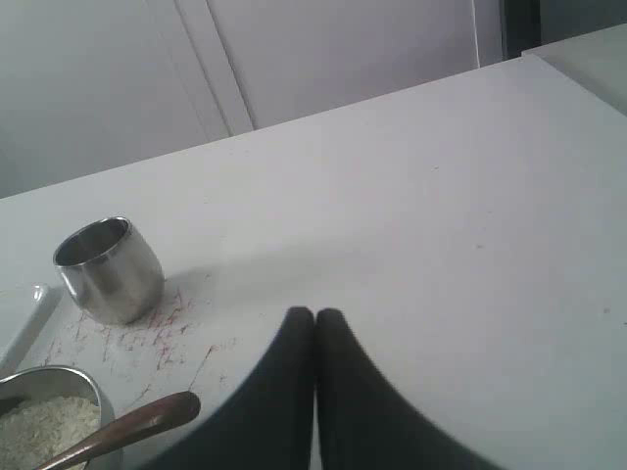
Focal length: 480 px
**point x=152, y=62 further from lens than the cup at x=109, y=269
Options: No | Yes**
Yes

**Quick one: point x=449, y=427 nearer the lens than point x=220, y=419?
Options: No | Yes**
No

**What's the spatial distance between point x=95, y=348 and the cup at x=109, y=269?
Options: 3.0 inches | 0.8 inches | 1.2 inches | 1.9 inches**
3.0 inches

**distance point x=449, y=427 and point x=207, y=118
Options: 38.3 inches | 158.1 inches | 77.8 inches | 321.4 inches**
38.3 inches

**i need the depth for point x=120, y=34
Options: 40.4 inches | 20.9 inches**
40.4 inches

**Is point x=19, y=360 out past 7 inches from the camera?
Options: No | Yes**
Yes

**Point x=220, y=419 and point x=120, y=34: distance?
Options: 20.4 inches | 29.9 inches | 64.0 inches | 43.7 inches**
43.7 inches

